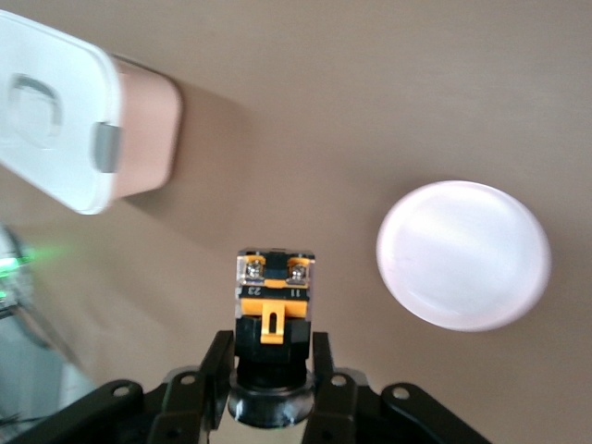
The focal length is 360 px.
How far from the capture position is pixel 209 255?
63.5 cm

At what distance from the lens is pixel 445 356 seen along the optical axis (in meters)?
0.475

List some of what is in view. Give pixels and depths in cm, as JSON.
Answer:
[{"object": "orange switch", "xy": [274, 314], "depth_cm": 13.2}]

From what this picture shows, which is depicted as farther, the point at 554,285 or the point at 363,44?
the point at 363,44

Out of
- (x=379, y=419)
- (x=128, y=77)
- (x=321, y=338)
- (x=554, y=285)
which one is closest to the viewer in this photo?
(x=379, y=419)

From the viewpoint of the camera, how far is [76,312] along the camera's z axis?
88.1cm

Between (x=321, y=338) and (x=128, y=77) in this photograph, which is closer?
(x=321, y=338)

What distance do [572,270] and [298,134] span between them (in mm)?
370

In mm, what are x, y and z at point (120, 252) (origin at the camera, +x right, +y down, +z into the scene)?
(-375, 60, 751)

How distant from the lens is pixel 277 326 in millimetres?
130

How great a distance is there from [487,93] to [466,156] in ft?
0.232

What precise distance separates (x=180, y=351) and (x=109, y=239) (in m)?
0.283

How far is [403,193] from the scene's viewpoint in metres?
0.458

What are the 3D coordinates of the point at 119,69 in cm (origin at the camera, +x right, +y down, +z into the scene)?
(-23.7, -20.4, 47.1)

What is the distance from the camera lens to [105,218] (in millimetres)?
753

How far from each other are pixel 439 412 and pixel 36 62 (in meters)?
0.651

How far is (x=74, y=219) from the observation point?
2.651 feet

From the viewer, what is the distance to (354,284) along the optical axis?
515 millimetres
